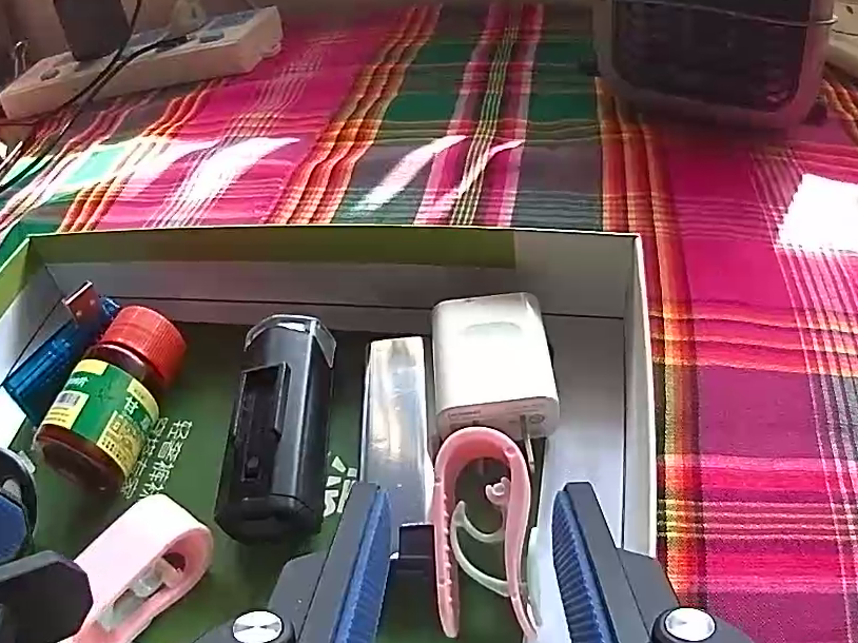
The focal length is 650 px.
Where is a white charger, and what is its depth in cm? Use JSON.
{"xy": [495, 377], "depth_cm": 17.2}
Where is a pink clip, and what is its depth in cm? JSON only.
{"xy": [150, 558], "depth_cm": 14.0}
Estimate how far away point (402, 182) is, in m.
0.282
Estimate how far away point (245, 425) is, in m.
0.169
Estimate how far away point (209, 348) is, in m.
0.219
